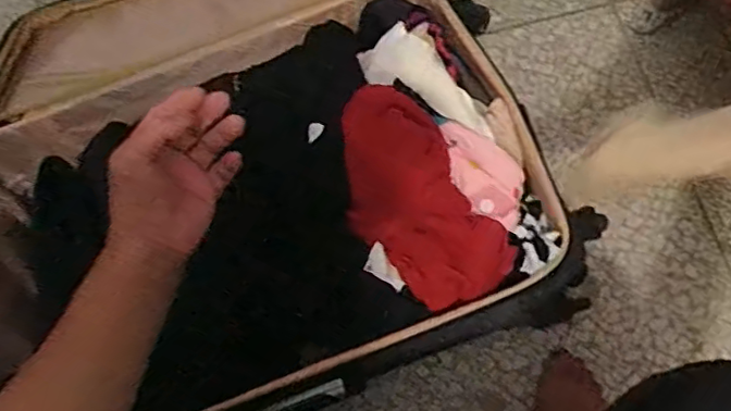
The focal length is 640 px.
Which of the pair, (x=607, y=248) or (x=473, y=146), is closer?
(x=473, y=146)

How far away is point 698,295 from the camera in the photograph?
89.3cm

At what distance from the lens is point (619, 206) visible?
93.2cm

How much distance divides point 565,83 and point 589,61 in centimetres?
5.8

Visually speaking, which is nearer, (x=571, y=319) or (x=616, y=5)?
(x=571, y=319)

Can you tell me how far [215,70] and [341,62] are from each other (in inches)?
7.73

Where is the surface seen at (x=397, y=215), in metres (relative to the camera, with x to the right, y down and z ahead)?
(0.037, 0.012, 0.744)

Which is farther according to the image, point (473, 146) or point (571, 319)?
point (571, 319)

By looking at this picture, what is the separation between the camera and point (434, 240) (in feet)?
2.413

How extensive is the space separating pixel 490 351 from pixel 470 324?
2.01 inches

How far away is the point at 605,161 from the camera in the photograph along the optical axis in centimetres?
55.0

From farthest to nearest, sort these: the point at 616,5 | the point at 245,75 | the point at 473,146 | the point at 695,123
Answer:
the point at 616,5 > the point at 245,75 > the point at 473,146 > the point at 695,123

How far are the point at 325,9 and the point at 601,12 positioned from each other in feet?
1.621

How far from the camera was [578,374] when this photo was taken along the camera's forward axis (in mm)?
880

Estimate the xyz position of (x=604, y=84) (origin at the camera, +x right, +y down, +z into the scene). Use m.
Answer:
(0.380, -0.193, 1.023)

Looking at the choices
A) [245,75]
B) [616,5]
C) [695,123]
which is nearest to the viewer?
[695,123]

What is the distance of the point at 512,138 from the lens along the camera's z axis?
2.436 feet

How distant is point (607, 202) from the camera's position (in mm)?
933

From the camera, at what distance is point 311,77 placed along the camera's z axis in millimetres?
958

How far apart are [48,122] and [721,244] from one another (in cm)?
91.7

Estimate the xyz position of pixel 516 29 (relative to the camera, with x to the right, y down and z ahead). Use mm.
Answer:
(255, -298, 1088)

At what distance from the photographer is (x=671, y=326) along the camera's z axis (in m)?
0.881

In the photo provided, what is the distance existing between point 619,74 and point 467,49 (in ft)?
1.291
